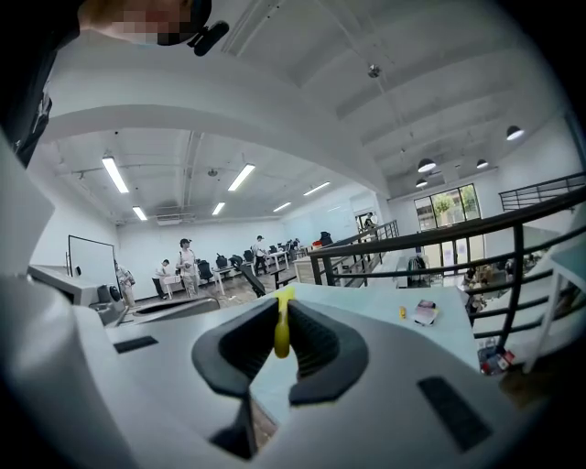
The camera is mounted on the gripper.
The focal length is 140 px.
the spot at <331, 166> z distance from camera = 2.0 m.
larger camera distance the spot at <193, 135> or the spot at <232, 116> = The spot at <193, 135>.
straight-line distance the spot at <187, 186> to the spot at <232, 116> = 3.6 m.
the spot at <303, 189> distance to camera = 5.7 m.
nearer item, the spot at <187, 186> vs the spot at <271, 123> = The spot at <271, 123>.
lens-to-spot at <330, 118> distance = 2.2 m.
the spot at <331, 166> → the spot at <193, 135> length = 2.4 m.
